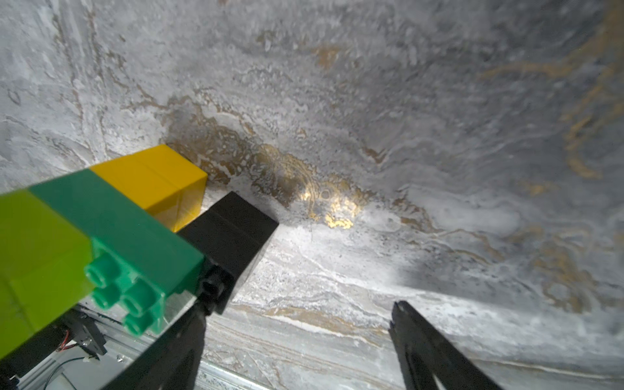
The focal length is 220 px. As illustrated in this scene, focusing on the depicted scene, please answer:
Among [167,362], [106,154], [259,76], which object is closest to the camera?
[167,362]

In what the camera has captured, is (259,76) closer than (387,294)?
Yes

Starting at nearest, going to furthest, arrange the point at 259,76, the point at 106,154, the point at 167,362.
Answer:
the point at 167,362
the point at 259,76
the point at 106,154

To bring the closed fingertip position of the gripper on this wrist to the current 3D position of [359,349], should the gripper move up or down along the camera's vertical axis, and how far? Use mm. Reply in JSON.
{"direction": "down", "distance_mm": 42}

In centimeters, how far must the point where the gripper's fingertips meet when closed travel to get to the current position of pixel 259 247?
3.4

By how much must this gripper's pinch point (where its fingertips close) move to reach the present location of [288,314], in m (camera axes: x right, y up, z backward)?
(-0.010, -0.027, -0.052)

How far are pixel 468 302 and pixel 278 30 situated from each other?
134 millimetres

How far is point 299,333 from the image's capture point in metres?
0.152

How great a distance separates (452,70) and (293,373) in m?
0.210

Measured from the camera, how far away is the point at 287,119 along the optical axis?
9.5 cm

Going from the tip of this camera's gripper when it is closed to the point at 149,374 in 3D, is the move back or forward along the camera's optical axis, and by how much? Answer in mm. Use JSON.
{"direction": "back", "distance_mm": 35}

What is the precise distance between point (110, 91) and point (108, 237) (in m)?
0.094

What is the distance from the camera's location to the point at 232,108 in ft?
0.334

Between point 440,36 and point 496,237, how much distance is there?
71 millimetres

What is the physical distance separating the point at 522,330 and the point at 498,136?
83 mm

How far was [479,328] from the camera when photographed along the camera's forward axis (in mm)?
101

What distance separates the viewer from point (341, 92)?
8.3 cm

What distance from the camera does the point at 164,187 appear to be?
10.3cm

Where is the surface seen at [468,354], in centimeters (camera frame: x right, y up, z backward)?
(8.3, -7.6, -10.9)

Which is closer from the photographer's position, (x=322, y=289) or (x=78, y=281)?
(x=78, y=281)

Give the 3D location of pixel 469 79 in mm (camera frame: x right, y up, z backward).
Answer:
(53, 33, -69)

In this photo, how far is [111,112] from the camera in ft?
0.430

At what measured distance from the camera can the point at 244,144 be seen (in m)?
0.107

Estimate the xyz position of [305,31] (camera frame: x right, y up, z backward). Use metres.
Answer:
(0.001, 0.054, -0.079)

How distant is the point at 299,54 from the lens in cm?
8.3

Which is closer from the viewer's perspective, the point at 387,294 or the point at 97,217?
the point at 97,217

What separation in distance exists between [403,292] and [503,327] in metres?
0.042
